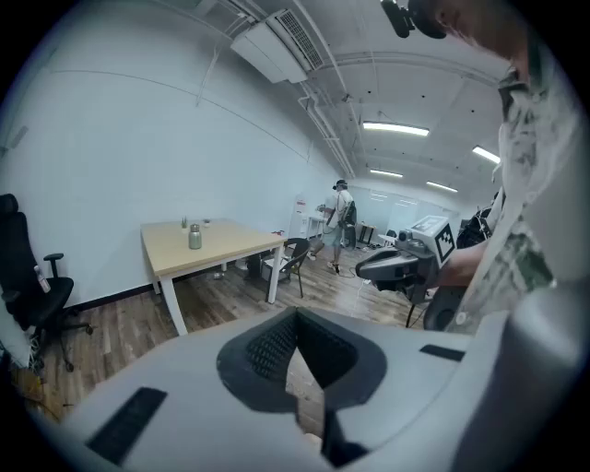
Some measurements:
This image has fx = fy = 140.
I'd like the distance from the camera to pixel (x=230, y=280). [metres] 1.68
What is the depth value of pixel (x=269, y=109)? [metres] 1.77
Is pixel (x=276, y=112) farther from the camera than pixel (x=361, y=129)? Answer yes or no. No.
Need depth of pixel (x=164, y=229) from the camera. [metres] 0.91
